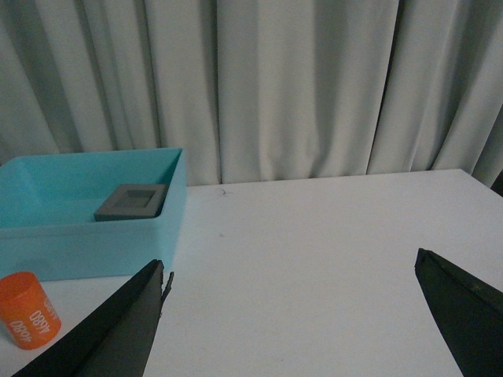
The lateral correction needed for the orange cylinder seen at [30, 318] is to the left.
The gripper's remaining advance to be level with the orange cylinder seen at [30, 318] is 15.3 centimeters.
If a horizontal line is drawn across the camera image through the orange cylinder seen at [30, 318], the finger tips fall above it.
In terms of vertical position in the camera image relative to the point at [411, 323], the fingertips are further up.
